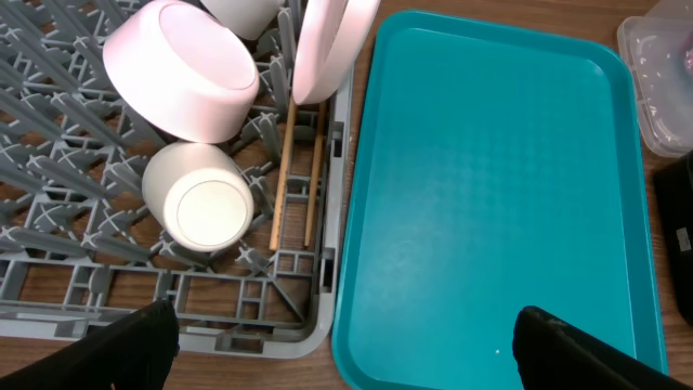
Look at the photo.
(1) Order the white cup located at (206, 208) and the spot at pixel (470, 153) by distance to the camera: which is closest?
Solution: the white cup located at (206, 208)
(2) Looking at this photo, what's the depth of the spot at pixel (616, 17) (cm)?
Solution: 45.7cm
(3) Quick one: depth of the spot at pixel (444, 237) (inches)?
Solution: 13.7in
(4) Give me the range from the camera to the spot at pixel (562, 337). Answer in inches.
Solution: 3.0in
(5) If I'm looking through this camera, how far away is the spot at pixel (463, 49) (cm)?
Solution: 41.7cm
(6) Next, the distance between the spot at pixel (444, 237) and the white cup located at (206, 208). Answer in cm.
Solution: 22.6cm
